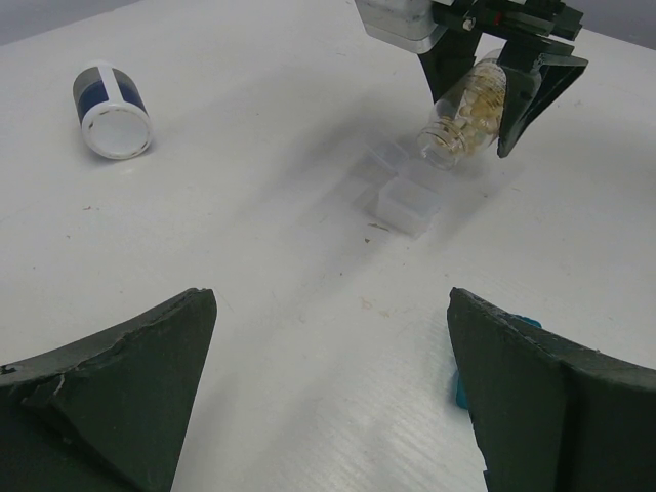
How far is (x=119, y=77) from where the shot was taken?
0.33 meters

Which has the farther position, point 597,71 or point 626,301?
point 597,71

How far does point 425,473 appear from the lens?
19.8 centimetres

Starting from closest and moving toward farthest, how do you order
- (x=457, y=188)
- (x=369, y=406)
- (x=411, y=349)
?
(x=369, y=406) → (x=411, y=349) → (x=457, y=188)

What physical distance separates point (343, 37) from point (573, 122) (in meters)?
0.28

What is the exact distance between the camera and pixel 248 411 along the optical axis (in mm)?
213

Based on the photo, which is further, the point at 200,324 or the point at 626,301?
the point at 626,301

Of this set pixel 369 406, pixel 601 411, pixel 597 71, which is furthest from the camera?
pixel 597 71

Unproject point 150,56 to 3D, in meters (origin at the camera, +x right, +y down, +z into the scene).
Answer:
(-0.198, -0.214, 0.441)

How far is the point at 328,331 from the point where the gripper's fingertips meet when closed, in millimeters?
100

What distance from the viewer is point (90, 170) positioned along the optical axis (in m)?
0.32

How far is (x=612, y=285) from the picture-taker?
0.27m

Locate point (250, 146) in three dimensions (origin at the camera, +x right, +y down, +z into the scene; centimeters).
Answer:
(-6.8, -9.1, 35.1)

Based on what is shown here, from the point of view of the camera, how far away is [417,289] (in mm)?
266

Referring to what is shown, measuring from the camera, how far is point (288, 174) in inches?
12.99

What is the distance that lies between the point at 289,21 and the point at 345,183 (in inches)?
12.25

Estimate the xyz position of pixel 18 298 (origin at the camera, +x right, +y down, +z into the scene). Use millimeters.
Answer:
(-193, 30, 248)

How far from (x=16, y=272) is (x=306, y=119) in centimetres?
25.9

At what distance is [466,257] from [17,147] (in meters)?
0.38

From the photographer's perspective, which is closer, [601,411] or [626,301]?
[601,411]

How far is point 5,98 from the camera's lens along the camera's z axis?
0.38 meters

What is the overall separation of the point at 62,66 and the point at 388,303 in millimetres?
429

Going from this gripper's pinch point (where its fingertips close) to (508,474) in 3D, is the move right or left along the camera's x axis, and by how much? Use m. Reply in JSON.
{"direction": "right", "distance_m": 0.044}

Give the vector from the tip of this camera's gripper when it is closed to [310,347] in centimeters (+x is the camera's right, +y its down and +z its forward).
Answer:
(-1.1, 4.0, 8.7)

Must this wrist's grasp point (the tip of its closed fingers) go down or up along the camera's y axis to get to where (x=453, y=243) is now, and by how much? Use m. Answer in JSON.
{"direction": "up", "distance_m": 0.023}

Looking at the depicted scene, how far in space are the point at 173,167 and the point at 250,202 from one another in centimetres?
7.7

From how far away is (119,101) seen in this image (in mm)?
301
